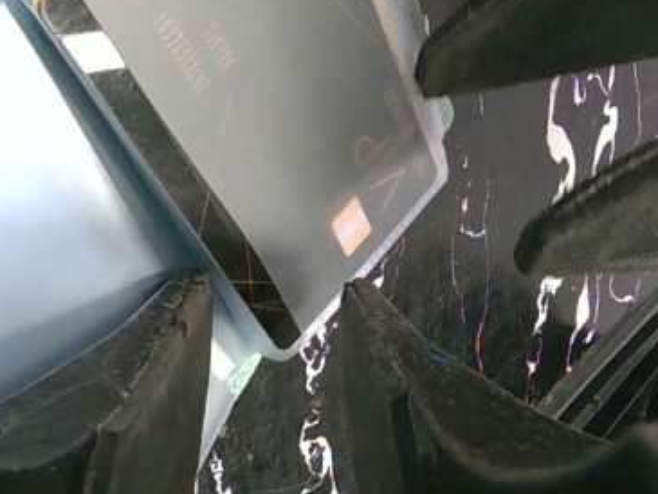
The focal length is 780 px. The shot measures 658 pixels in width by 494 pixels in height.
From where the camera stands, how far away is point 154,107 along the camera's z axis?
118 millimetres

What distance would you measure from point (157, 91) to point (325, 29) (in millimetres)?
34

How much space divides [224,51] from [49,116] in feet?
0.10

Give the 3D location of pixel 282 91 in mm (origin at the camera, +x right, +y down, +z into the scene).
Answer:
(-8, -27, 134)

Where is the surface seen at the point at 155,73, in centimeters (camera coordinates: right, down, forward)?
(-2.7, -2.7, 11.6)

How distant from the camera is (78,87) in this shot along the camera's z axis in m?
0.11

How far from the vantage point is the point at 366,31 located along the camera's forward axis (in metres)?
0.14

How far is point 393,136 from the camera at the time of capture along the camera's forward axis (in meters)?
0.16

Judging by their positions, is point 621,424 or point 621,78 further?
point 621,424

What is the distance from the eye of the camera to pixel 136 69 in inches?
4.49

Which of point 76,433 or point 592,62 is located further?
point 592,62

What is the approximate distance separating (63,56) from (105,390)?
0.163 ft

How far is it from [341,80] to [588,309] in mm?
234

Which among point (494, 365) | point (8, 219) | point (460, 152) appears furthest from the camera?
point (494, 365)

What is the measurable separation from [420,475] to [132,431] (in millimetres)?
29

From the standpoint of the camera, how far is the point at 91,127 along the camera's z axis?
0.12 meters

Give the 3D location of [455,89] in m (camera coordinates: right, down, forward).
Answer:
(0.026, -0.033, 0.164)

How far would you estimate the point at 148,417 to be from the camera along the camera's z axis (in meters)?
0.09

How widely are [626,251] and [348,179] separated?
0.05 meters

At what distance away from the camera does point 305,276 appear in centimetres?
15.4

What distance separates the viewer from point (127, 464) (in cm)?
7.3

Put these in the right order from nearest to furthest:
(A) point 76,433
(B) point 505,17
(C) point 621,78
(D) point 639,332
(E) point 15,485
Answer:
1. (E) point 15,485
2. (A) point 76,433
3. (B) point 505,17
4. (C) point 621,78
5. (D) point 639,332

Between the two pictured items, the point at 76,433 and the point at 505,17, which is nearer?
the point at 76,433
